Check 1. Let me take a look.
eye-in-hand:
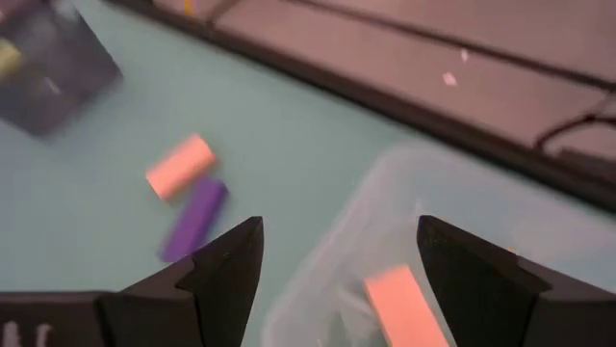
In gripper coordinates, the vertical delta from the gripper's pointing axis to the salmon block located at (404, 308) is 78 mm down.
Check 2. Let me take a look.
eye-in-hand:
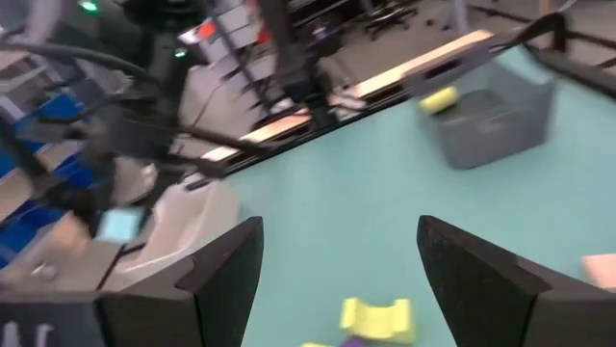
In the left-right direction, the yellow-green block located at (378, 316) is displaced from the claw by 54 mm to the right.
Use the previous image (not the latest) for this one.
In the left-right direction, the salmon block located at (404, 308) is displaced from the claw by 44 mm to the right.
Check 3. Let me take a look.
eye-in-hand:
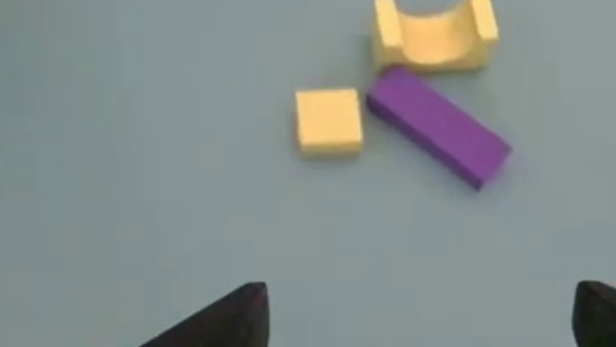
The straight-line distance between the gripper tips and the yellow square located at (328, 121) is 177 mm.
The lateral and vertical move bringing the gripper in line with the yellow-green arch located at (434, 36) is 26 mm to the right and 38 mm up.
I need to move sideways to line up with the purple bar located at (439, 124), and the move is 26 mm to the right.
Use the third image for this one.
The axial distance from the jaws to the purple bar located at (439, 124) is 178 mm.
